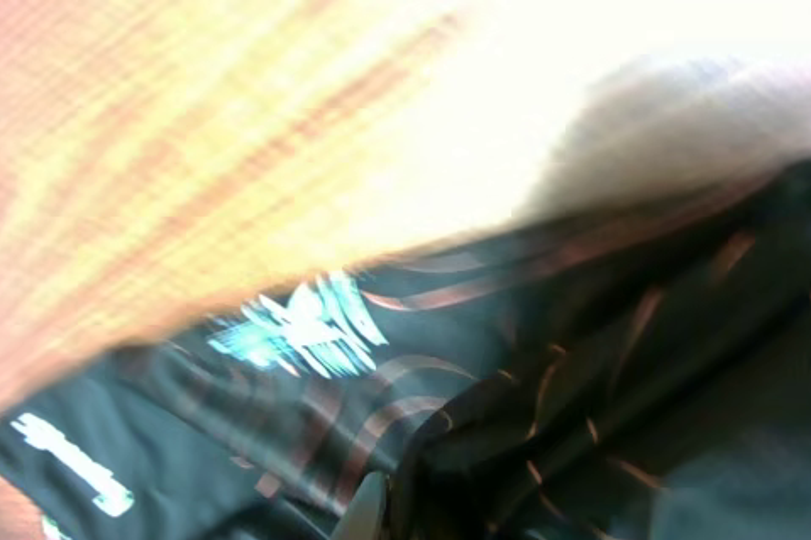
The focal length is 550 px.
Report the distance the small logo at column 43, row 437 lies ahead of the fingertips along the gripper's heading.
11.9 cm
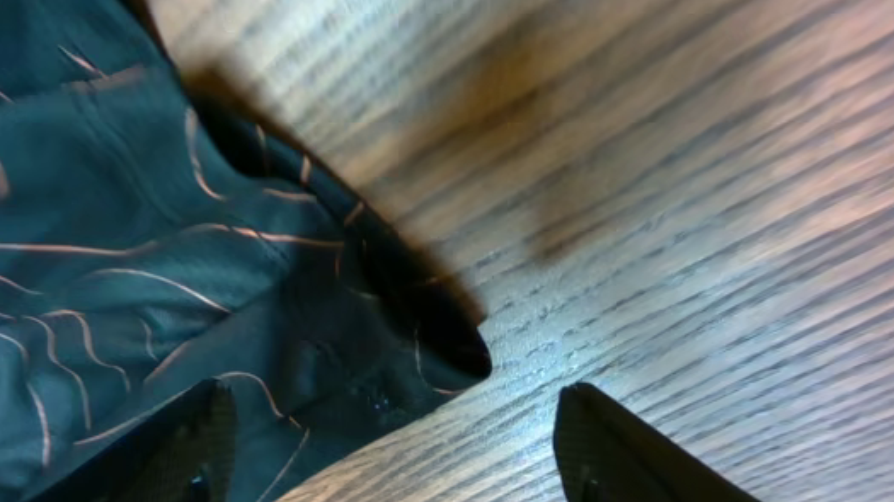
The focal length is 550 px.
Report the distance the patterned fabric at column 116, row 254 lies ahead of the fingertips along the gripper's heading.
3.6 cm
